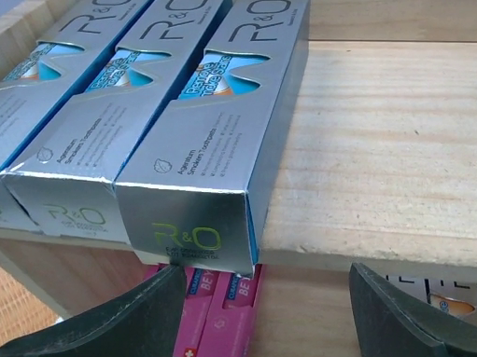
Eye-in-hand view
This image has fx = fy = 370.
Q1. Forward distance along the gripper's axis, fingertips to the carton at [18, 105] in mm? Format: JSON
A1. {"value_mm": 67}

Q2. how far sideways is the carton at [18, 105] from the tool tip
Give it in mm. Format: JSON Count right as positive.
A2. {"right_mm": -113}

